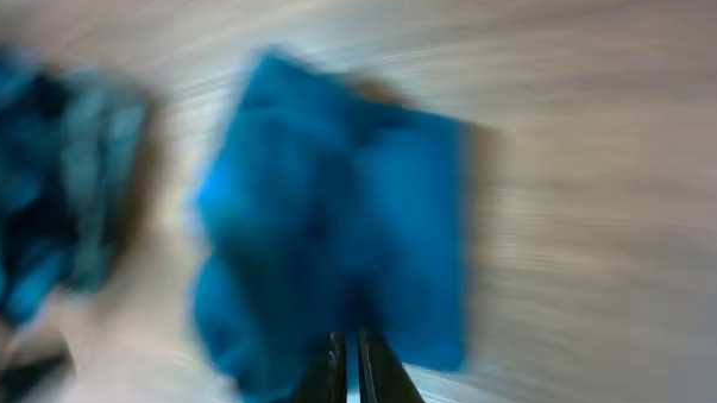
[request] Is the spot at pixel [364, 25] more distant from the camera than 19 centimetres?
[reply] Yep
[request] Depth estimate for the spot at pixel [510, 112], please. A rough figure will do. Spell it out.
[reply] Twenty-five centimetres
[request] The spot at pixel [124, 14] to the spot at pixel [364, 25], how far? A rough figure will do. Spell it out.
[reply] Forty centimetres
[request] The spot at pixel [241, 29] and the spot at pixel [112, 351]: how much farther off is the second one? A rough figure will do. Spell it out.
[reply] Eleven centimetres
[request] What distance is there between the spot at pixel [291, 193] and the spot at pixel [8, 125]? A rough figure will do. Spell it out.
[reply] Thirty-six centimetres
